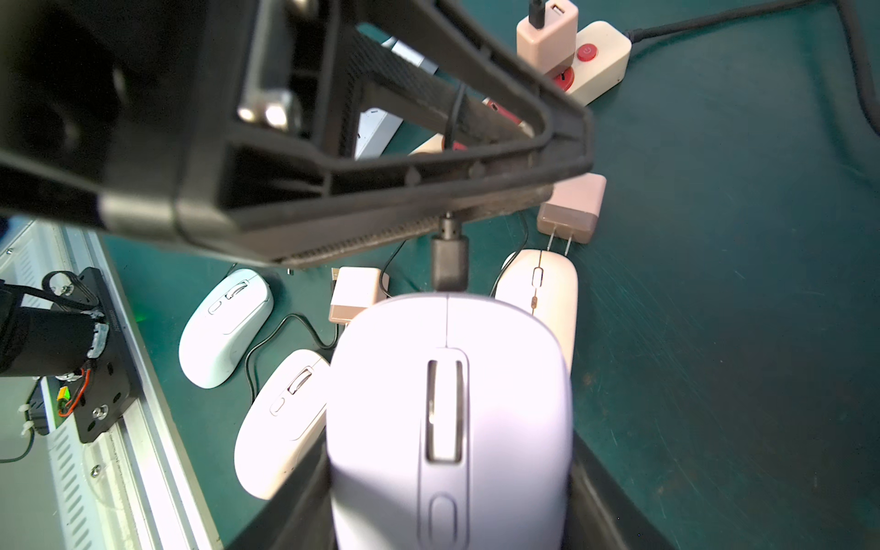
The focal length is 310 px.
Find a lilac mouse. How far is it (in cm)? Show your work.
Position in the image: (448, 420)
Opposite edges: (326, 421), (572, 421)
Size in pixels = 572 - 326 = 246 px
True size: about 5.7 cm
Depth = focal length * true size / size in pixels = 310 * 5.7 / 246 = 7.2 cm
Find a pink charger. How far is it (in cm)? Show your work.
Position in the image: (548, 24)
Opposite edges: (516, 36), (575, 39)
Size in pixels = sqrt((575 - 516)^2 + (39 - 36)^2) = 59 px
True size: about 4.6 cm
Depth = focal length * true size / size in pixels = 310 * 4.6 / 59 = 24.2 cm
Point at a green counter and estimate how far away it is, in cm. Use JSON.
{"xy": [714, 285], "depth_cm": 21.3}
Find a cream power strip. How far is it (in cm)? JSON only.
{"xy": [607, 43], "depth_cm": 25.6}
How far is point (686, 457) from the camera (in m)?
0.190
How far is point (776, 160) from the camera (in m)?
0.226
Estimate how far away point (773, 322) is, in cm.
19.7
